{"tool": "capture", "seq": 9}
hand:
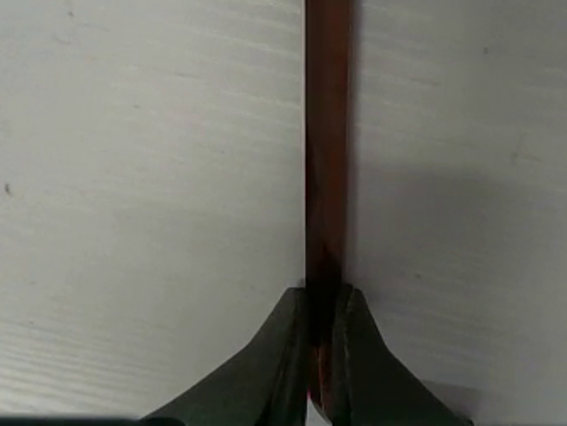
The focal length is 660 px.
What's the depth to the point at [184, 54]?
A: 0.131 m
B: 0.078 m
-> A
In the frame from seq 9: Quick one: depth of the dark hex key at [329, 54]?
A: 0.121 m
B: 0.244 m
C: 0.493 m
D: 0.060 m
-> A
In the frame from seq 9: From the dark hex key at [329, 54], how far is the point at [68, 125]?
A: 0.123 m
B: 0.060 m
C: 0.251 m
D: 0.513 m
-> B
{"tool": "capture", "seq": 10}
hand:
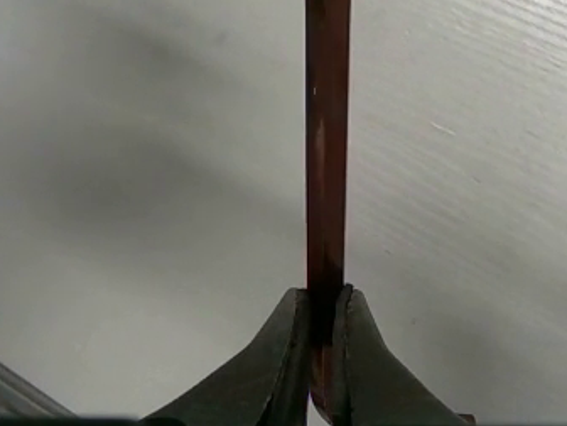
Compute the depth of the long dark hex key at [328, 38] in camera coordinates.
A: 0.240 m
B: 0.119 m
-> B
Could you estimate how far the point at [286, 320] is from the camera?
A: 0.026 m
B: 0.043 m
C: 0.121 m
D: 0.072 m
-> C
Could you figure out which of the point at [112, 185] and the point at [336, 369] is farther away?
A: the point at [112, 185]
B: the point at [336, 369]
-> A
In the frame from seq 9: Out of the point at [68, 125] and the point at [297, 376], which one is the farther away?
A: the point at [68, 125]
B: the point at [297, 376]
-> A
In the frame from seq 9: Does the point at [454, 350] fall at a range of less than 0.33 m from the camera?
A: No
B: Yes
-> B
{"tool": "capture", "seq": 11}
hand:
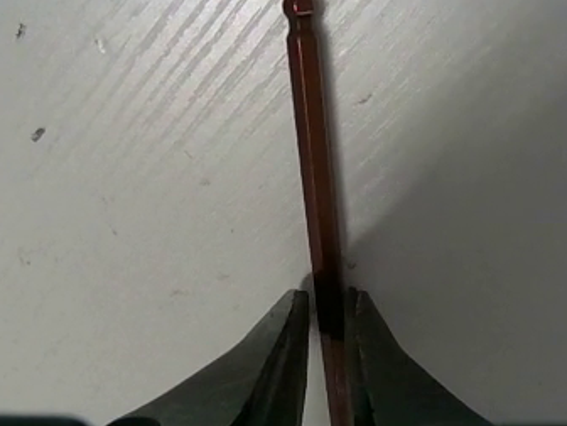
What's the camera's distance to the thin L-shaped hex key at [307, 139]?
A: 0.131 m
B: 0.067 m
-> A
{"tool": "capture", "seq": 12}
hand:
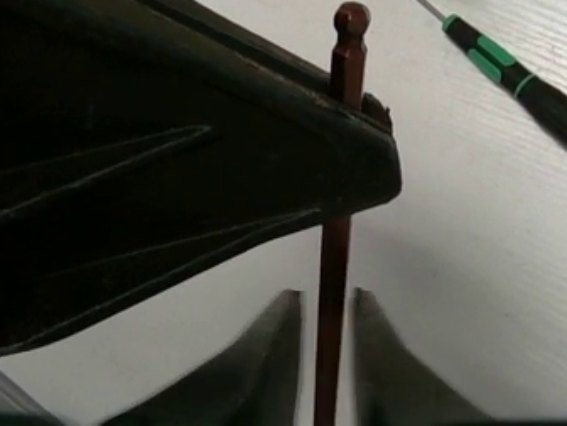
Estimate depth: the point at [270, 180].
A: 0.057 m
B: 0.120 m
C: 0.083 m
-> B
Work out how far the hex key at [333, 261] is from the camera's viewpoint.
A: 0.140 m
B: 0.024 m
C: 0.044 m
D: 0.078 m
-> A
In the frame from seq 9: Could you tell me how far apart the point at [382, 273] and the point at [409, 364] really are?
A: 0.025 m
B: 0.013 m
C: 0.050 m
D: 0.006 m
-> A
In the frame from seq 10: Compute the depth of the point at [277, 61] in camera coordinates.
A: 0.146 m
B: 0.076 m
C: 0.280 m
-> C
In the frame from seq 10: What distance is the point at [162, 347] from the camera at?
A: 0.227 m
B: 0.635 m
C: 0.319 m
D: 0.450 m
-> C
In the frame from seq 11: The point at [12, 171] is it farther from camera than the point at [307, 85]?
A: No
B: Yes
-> B
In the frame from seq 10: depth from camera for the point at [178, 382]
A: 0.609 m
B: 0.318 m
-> B
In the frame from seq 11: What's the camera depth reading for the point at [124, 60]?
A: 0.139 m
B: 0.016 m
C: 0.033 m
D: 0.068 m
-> A
